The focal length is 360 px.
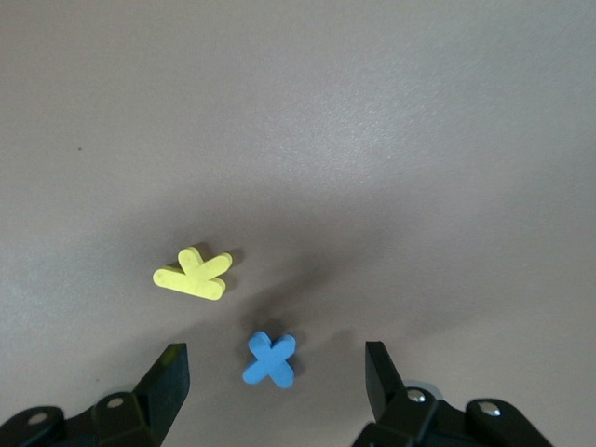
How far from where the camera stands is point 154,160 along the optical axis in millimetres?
171

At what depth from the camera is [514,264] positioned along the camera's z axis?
17.3 cm

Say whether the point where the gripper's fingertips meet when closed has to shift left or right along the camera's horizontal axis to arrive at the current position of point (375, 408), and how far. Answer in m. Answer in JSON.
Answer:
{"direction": "right", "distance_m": 0.039}

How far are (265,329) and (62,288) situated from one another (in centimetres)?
10.3

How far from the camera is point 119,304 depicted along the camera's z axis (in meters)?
0.178

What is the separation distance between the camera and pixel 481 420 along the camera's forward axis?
0.096 m

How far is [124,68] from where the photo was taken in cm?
16.7

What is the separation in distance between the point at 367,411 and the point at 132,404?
119 millimetres

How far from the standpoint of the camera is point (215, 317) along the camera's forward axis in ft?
0.582

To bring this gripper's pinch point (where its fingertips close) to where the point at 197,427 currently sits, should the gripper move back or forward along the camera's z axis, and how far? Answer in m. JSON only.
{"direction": "forward", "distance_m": 0.019}

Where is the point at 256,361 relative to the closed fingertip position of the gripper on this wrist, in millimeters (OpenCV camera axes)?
(-10, 6, 9)

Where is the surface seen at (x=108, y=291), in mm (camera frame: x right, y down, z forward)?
(-95, 33, 177)

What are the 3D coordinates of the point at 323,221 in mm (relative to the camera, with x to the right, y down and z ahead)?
(11, -2, 172)

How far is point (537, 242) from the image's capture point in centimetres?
17.2

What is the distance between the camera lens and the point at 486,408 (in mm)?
100

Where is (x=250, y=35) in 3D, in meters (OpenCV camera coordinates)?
(-0.023, -0.087, 0.165)

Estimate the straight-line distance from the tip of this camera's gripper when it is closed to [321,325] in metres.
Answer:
0.027

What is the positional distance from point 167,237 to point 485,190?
0.154m

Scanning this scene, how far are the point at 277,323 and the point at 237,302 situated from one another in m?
0.022

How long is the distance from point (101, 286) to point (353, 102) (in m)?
0.151

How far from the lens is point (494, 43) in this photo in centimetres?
16.3

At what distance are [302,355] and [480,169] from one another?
0.406ft
